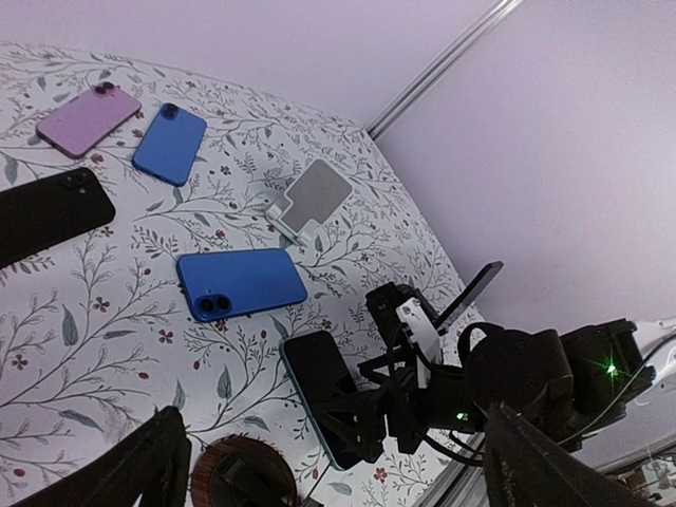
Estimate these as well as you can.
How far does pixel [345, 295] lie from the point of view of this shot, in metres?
Somewhere near 0.471 m.
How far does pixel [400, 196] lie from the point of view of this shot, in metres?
Somewhere near 0.781 m.
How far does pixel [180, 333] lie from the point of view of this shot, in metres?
Somewhere near 0.291 m.
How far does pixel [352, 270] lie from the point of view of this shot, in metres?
Somewhere near 0.511 m.
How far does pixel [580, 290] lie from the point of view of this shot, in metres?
Somewhere near 0.625 m.
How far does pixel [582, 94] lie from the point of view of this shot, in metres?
Somewhere near 0.592 m.
